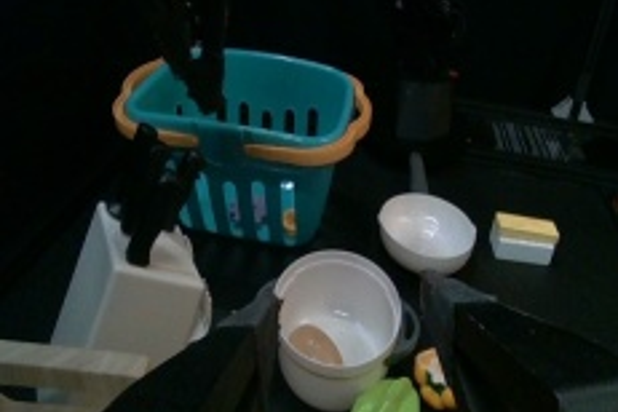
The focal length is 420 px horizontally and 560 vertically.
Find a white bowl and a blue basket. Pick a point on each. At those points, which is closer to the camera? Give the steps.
White bowl: at (418, 231), depth ≈ 57.3 cm
Blue basket: at (268, 177), depth ≈ 46.9 cm
Comparison: 46.9 < 57.3
Closer: blue basket
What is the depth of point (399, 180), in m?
0.673
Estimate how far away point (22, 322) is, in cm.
43.1
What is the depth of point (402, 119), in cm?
72.9
